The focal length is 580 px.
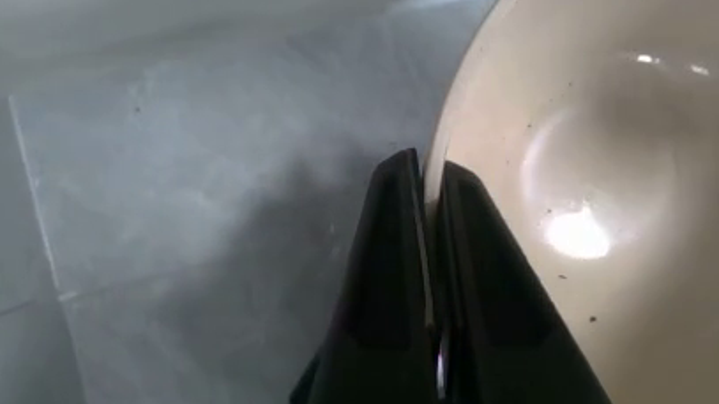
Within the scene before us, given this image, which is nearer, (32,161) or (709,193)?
(709,193)

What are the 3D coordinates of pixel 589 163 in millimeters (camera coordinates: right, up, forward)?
(65, 11, 161)

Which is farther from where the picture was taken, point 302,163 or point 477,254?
point 302,163

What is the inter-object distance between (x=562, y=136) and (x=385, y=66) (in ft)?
1.808

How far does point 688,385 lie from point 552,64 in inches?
3.71

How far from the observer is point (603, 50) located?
14.9cm

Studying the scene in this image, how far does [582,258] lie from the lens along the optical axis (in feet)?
0.533

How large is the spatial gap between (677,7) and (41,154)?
685 millimetres

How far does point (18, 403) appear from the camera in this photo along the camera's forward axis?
0.583 m

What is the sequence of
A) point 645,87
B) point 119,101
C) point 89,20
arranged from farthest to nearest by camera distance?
point 119,101 > point 89,20 > point 645,87

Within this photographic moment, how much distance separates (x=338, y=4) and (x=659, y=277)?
41.3 centimetres

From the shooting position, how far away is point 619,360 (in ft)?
0.515

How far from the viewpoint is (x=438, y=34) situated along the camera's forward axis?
2.258 feet

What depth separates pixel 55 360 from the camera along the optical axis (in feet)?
2.174

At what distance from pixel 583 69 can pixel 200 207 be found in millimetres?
590

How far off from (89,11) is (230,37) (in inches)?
5.99

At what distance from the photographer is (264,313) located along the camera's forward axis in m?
0.713

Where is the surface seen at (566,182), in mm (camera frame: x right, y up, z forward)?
(59, 6, 160)

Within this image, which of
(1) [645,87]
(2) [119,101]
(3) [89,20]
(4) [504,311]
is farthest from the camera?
(2) [119,101]

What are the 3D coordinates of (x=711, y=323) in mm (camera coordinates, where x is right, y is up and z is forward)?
(99, -34, 156)

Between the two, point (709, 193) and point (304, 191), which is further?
point (304, 191)

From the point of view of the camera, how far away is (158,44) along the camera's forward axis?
19.87 inches

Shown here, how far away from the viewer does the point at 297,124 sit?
687 millimetres
